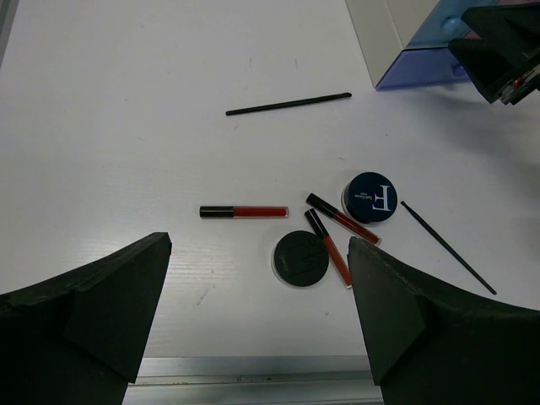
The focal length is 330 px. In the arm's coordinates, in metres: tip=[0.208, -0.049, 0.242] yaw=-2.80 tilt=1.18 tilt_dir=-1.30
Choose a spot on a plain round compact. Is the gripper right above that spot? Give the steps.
Plain round compact: at (300, 259)
Where the gripper would land: (231, 280)
Error right in the image ~ 0.073 m
Error up in the image ~ 0.022 m
Image right, in the arm's axes = (cos(yaw), sin(yaw)) = (cos(-2.80), sin(-2.80)) = (-0.942, -0.335)
Image up, in the arm's axes = (-sin(yaw), cos(yaw)) = (0.335, -0.942)
Move = error right * image right + error up * image up = 0.073 * (-0.942, -0.335) + 0.022 * (0.335, -0.942) = (-0.061, -0.045) m
Target = tip + move = (0.208, -0.049) + (-0.061, -0.045) = (0.147, -0.094) m
Length of the move = sqrt((-0.061)**2 + (-0.045)**2) = 0.076 m
Lined up (within 0.02 m)? 0.076 >= 0.02, so no
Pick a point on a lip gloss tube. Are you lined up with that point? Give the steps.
Lip gloss tube: at (228, 211)
Where the gripper would land: (231, 280)
Error right in the image ~ -0.007 m
Error up in the image ~ 0.078 m
Image right, in the arm's axes = (cos(yaw), sin(yaw)) = (cos(-2.80), sin(-2.80)) = (-0.942, -0.335)
Image up, in the arm's axes = (-sin(yaw), cos(yaw)) = (0.335, -0.942)
Move = error right * image right + error up * image up = -0.007 * (-0.942, -0.335) + 0.078 * (0.335, -0.942) = (0.033, -0.071) m
Target = tip + move = (0.208, -0.049) + (0.033, -0.071) = (0.241, -0.120) m
Length of the move = sqrt(0.033**2 + (-0.071)**2) = 0.078 m
Lined up (within 0.02 m)? 0.078 >= 0.02, so no
